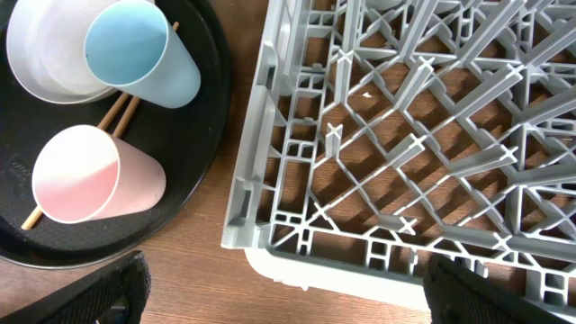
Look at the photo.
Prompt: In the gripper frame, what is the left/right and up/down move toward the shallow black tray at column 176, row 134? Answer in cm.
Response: left by 11.7, down by 3.2

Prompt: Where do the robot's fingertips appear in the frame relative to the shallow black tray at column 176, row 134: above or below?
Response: below

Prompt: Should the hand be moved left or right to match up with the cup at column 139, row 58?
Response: left

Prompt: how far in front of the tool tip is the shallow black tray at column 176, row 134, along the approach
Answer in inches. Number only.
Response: 8.7

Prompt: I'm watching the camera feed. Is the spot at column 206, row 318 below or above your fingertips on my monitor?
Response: below

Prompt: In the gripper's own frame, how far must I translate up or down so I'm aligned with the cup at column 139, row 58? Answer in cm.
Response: up by 4.4

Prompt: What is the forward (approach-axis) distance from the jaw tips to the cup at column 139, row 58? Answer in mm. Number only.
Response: 227

